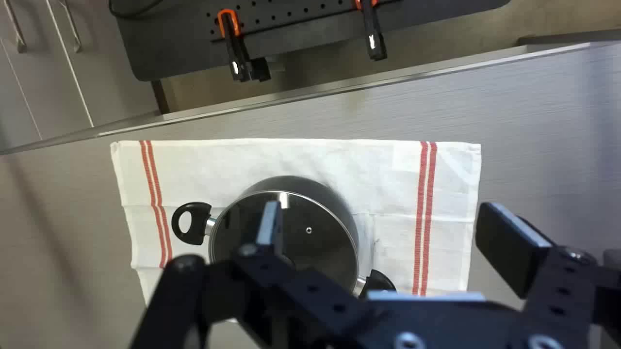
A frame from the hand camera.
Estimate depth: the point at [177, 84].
About 1.601 m.

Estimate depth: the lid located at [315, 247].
About 0.539 m.

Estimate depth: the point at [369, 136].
About 0.591 m.

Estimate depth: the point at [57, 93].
About 1.041 m.

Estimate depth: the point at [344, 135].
About 0.600 m.

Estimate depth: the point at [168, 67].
About 0.599 m.

